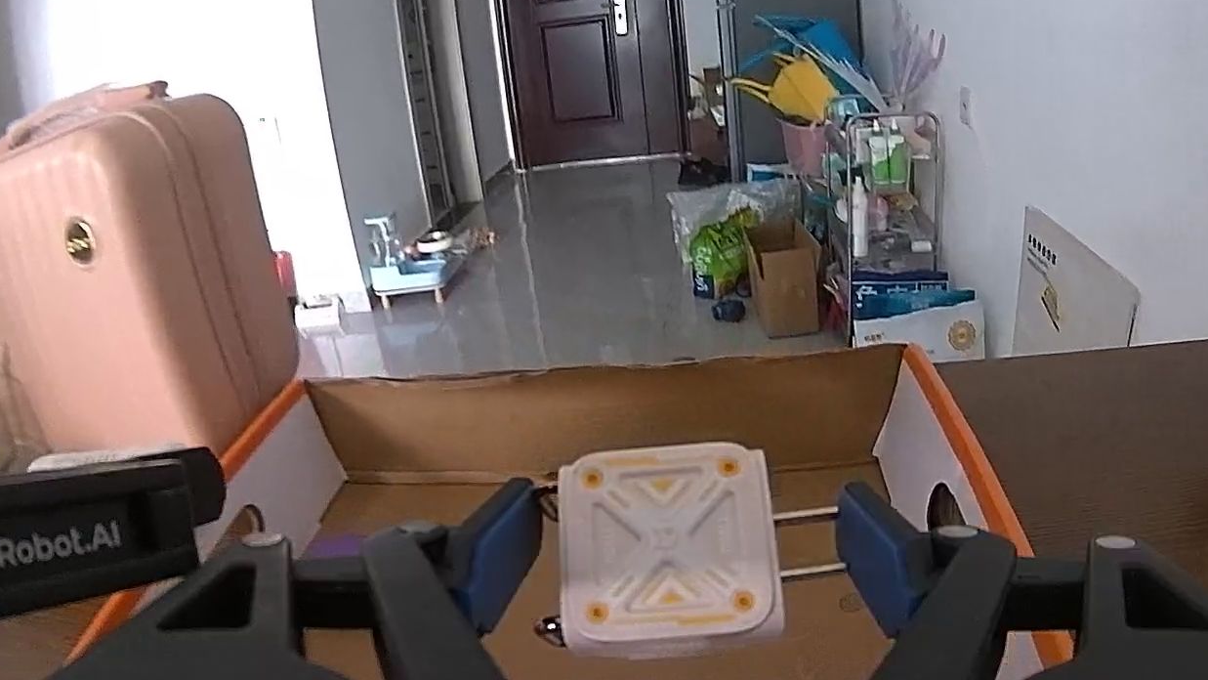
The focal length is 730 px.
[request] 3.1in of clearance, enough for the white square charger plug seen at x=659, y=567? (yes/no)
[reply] Yes
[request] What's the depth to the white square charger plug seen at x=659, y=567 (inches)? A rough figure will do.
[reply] 5
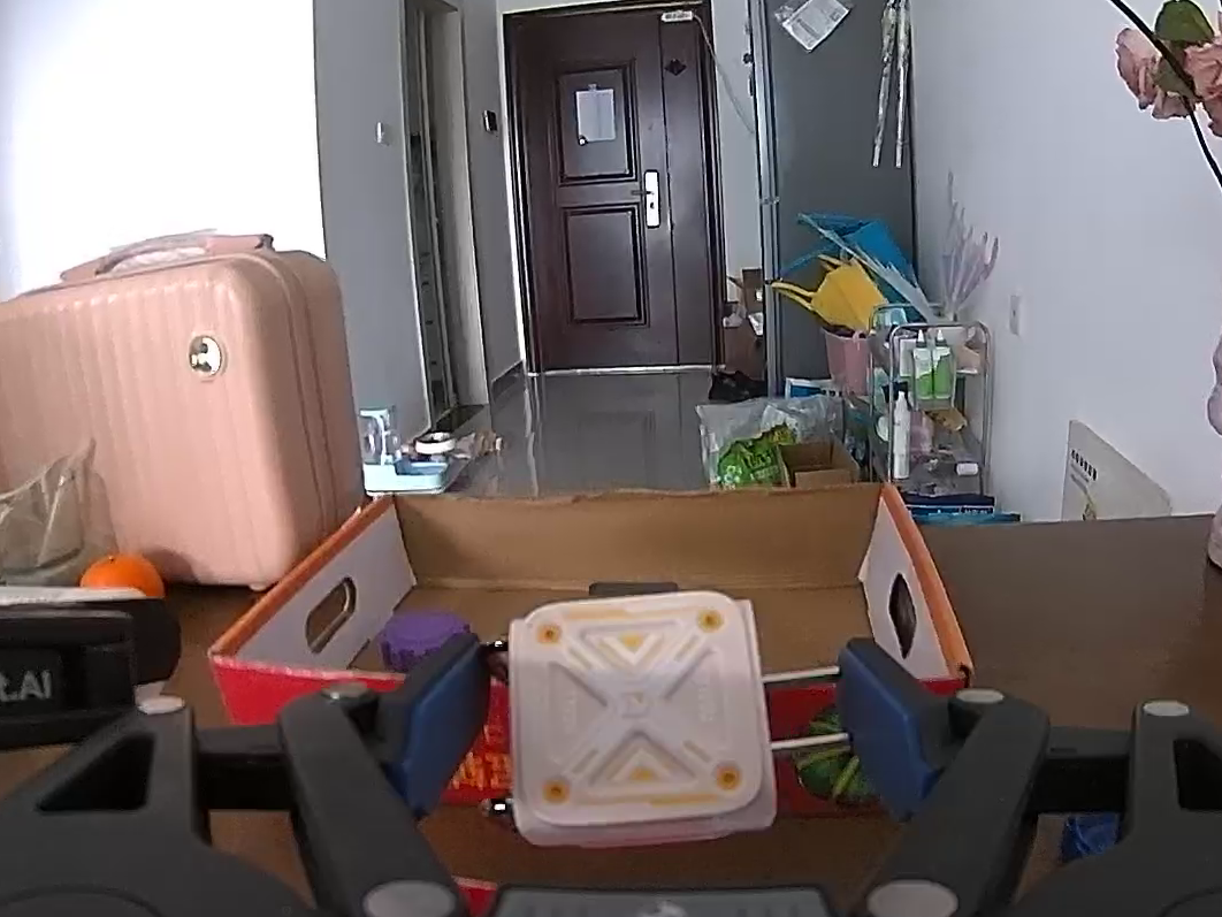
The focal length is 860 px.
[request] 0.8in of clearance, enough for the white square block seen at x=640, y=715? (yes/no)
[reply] No
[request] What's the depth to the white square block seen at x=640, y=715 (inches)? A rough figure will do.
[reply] 5
